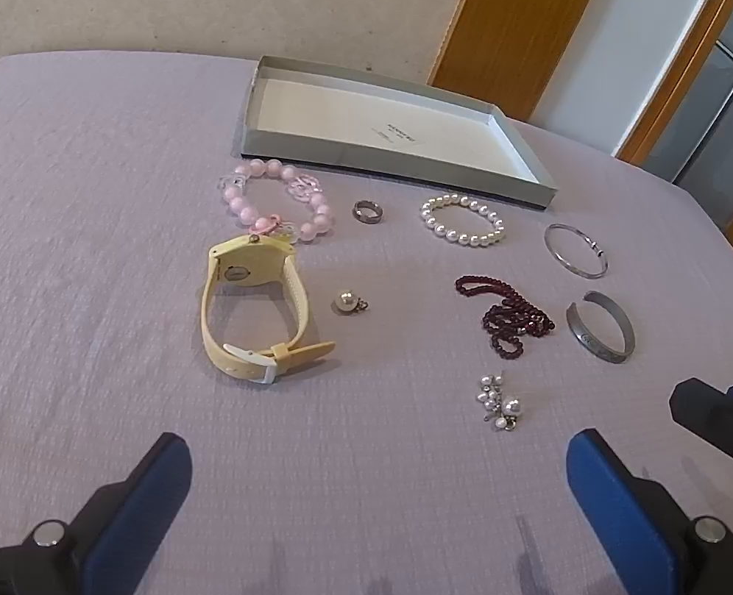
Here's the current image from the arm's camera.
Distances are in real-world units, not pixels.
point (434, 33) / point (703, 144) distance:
101.3 centimetres
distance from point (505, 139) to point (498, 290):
27.3 centimetres
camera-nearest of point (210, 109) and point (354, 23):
point (210, 109)
